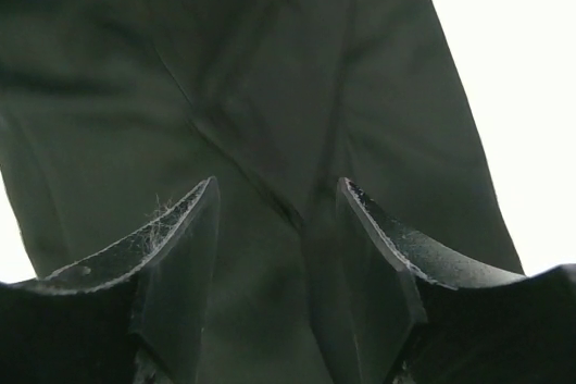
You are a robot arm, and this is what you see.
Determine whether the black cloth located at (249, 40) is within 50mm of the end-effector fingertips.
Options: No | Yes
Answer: No
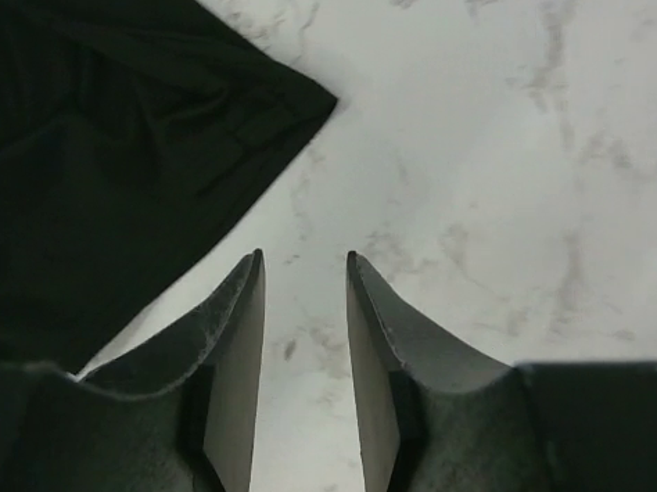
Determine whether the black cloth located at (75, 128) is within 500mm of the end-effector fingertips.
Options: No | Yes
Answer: Yes
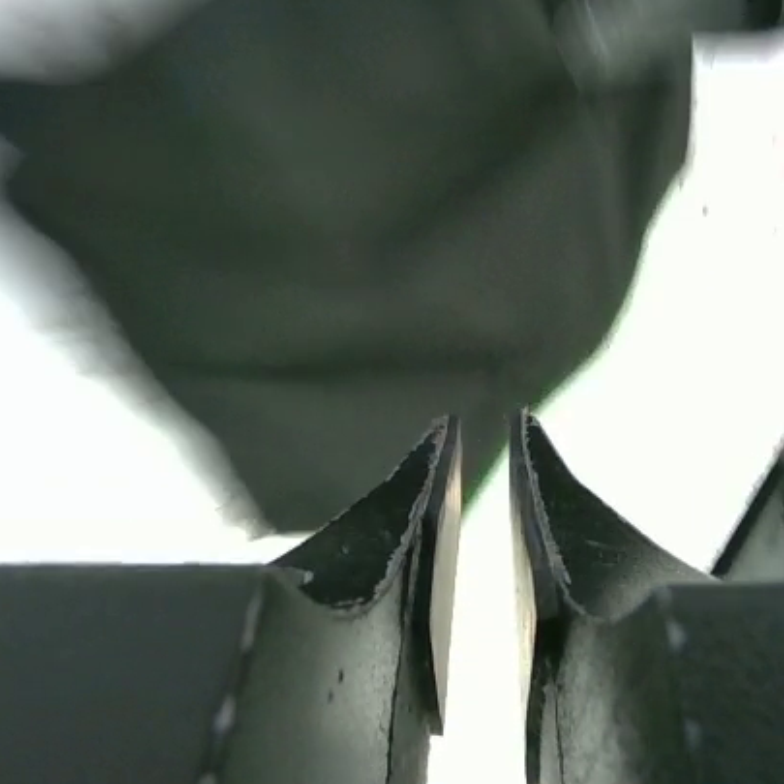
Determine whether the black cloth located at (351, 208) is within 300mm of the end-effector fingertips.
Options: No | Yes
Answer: Yes
